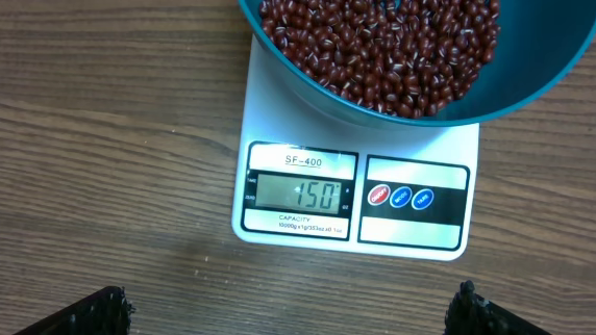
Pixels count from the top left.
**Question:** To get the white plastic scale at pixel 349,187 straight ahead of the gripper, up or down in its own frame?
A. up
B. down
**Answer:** B.

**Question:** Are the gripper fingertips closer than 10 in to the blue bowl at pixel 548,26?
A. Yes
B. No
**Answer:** A.

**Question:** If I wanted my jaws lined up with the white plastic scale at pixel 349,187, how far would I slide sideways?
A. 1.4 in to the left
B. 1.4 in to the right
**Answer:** B.

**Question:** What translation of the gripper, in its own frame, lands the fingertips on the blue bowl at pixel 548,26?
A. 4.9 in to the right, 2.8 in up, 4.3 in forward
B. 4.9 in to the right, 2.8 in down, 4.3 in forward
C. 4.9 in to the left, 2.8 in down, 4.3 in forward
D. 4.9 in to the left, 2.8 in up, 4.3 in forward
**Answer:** A.

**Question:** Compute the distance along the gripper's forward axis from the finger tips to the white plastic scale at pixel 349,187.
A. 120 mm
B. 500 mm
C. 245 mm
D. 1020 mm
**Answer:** A.

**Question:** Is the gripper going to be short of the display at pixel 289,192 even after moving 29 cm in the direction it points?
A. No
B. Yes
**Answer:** A.

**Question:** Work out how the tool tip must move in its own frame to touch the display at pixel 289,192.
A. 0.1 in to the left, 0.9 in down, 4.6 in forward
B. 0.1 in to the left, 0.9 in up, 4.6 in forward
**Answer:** A.

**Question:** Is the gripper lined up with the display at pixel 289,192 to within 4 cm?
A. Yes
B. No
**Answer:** A.

